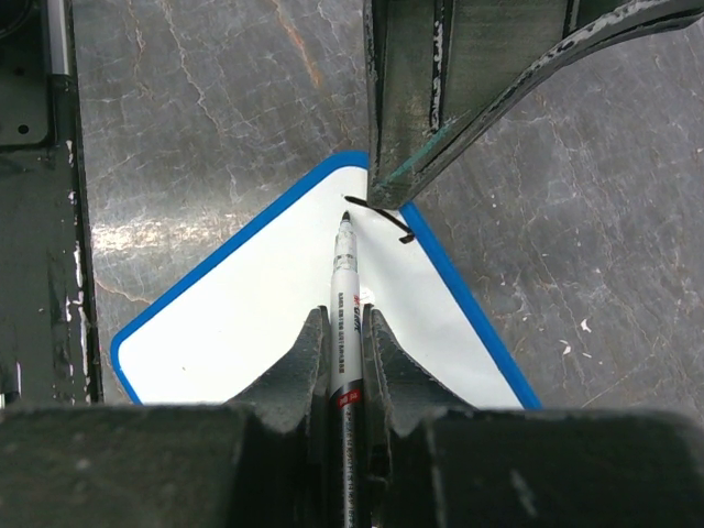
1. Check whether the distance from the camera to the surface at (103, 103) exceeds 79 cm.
nope
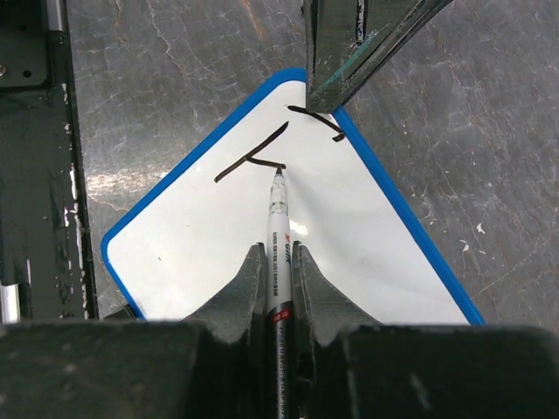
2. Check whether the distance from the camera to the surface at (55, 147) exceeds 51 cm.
nope
